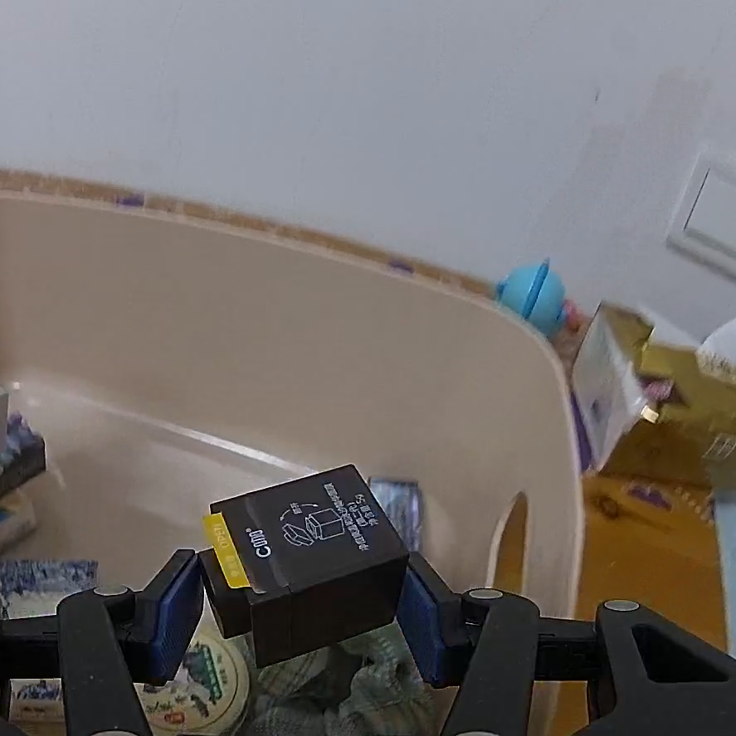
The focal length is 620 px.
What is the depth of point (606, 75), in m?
0.35
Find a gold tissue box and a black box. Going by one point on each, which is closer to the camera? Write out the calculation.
Gold tissue box: pixel (685, 415), depth ≈ 30.1 cm
Black box: pixel (307, 561), depth ≈ 12.5 cm
Compare the depths: 12.5 < 30.1
Answer: black box
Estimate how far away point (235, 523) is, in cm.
13.2
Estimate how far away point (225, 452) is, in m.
0.31
